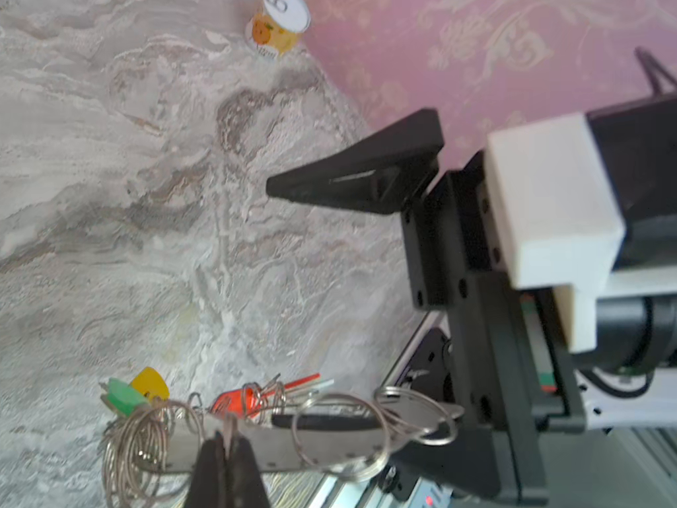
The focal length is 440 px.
Question: Need depth of pixel (616, 197) from the camera.
Answer: Around 4 inches.

Question: How far away does pixel (253, 236) sit from the point where this was shot?
Answer: I'd say 20 inches.

Question: Which is farther out, pixel (310, 503) or pixel (434, 167)?
Answer: It would be pixel (310, 503).

Question: In three-dimensional space, how far apart are pixel (434, 167) and pixel (253, 236)?
Answer: I'd say 13 inches.

Question: From this vantage point, how far off is pixel (474, 456)?
Answer: Depth: 7 inches.

Question: Distance from camera: which is greater, pixel (99, 314) or pixel (492, 1)?
Answer: Pixel (492, 1) is farther.

